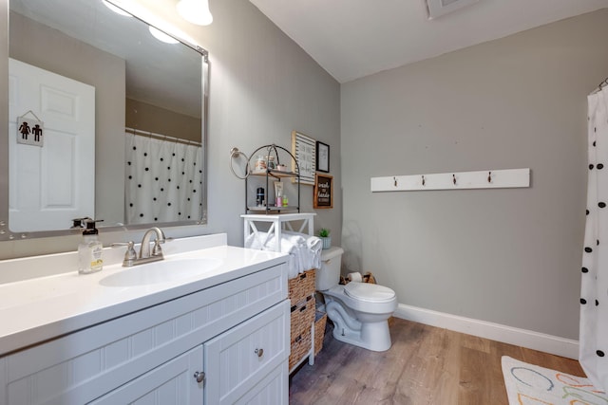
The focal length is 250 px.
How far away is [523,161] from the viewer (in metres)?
1.90

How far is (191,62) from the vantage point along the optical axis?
1.33m

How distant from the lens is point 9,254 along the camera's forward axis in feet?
2.62

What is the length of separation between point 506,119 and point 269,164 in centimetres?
188

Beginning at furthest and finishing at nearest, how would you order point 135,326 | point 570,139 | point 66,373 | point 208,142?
point 570,139, point 208,142, point 135,326, point 66,373

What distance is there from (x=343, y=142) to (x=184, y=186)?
72.6 inches

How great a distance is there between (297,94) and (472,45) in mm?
1497

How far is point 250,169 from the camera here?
1646mm

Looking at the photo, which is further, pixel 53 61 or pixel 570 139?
pixel 570 139

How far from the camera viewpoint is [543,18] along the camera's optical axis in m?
1.79

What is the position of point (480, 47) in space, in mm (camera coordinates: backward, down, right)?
(-2049, -1266, 1441)

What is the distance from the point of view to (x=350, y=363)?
1.70 meters

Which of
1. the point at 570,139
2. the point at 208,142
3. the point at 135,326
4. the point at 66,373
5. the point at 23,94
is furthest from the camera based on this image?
the point at 570,139

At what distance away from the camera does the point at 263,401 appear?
1036 millimetres

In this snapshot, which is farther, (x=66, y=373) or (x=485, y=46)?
(x=485, y=46)

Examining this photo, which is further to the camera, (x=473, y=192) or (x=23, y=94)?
(x=473, y=192)

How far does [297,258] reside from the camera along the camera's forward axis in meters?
1.40

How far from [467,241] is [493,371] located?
0.91 metres

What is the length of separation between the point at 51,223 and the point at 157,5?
1.08 metres

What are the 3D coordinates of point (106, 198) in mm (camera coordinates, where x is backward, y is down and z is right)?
(-1017, -15, -800)

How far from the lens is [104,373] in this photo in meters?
0.58

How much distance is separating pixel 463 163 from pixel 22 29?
8.59 ft

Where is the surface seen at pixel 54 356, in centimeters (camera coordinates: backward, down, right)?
(-51, 32, -51)
